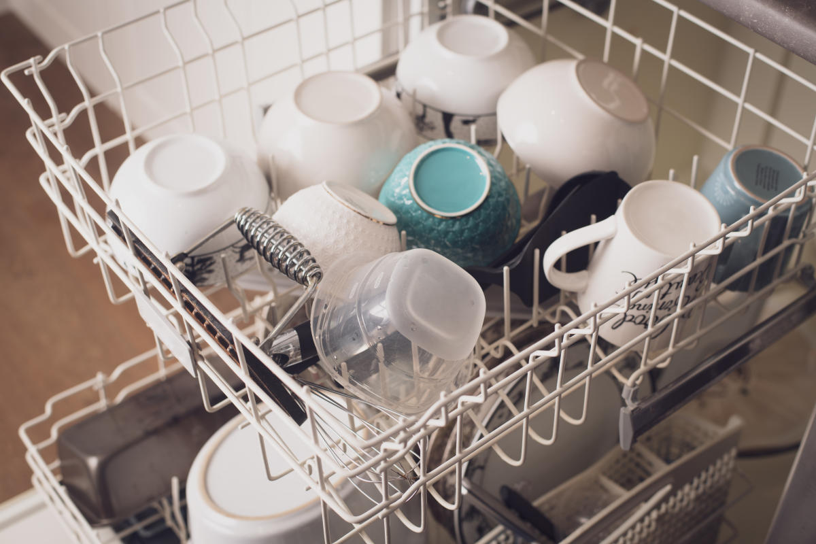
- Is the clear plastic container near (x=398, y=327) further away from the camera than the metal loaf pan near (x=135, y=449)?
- no
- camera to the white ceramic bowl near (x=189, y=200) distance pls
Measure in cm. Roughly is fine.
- It's about 93 centimeters away.
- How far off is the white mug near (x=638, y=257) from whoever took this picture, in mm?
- I'd estimate 881 millimeters.
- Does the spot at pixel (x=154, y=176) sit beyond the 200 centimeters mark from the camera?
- no
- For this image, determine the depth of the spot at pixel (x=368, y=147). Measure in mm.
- It's about 1001 millimeters away.
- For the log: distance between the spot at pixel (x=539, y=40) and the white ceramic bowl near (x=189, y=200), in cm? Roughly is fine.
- About 52 centimeters apart.
